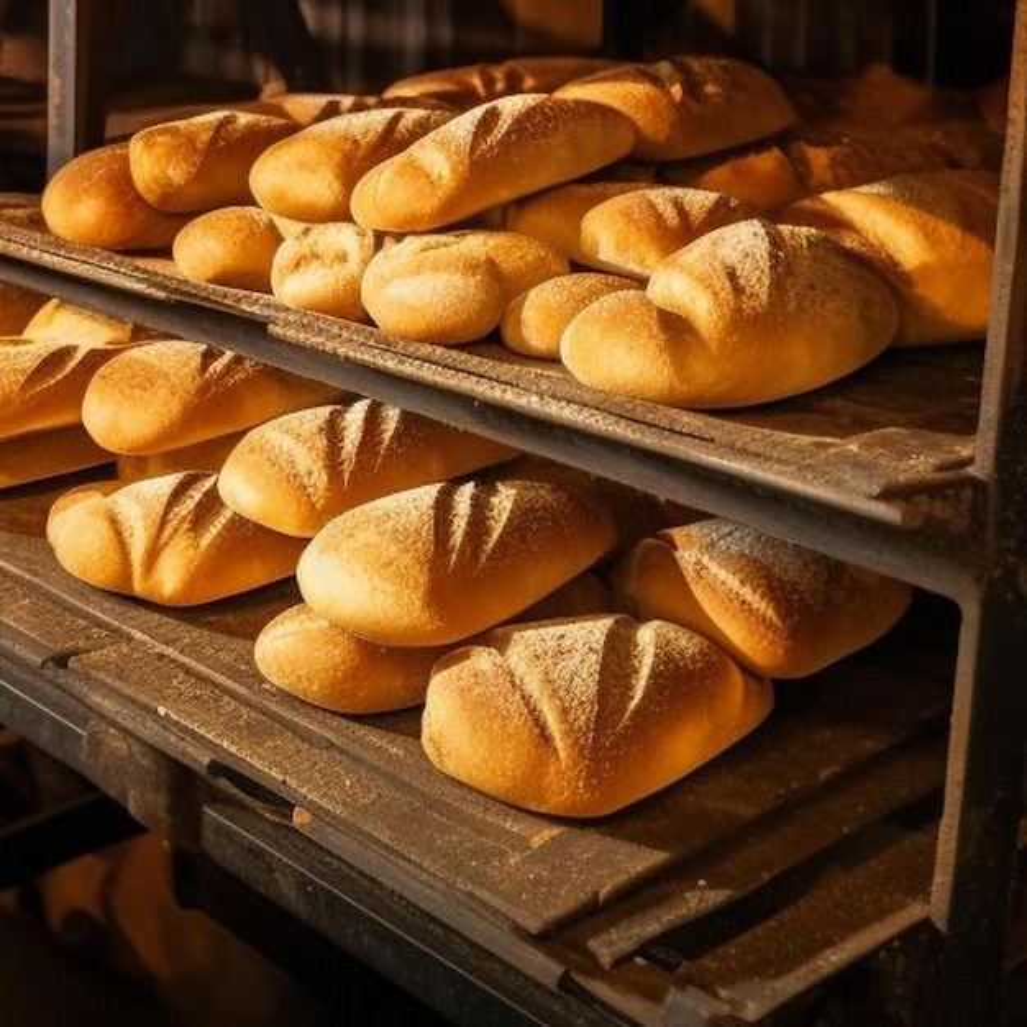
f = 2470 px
(1) What distance separates the golden brown loaf near [586, 711] from the camera? Round it.
Solution: 1.5m.
(2) Is the gap between the camera and point [143, 365] smaller than 0.89m? Yes or no?
Solution: No.
(3) Point [143, 365] is how far from the golden brown loaf near [586, 711]? Round it.
Solution: 0.6m.
(4) please estimate depth for point [260, 230]
Round it.
Solution: 1.7m.
(5) Would you say point [81, 735] lies more than 0.9m from where the camera is? Yes or no?
Solution: Yes.
(6) If you measured straight from point [99, 694] to point [260, 230] with a ruler, what would you get? Round it.
Solution: 0.3m.
(7) Give the depth of point [99, 694] relative to the camera. Round it.
Solution: 1.6m.
